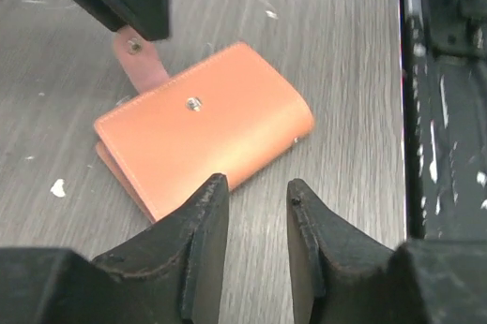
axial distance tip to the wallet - 6.7 centimeters
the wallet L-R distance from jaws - left: 2.4 centimeters
